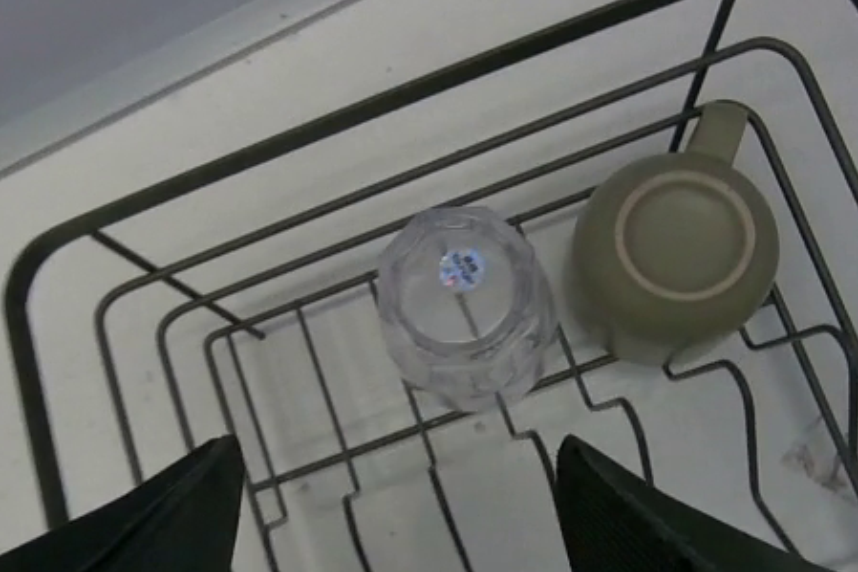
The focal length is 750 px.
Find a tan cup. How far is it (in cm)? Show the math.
Location: (677, 247)
Edge pixels: (626, 167), (742, 324)
Size in pixels = √((742 − 626)² + (324 − 167)²) = 195 px
Actual size ≈ 5.9 cm
Distance = focal length × actual size / size in pixels = 750 × 5.9 / 195 = 22.7 cm
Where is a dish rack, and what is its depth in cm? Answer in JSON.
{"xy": [803, 356], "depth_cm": 28.6}
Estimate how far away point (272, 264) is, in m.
0.322
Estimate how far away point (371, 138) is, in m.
0.322
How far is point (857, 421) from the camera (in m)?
0.280
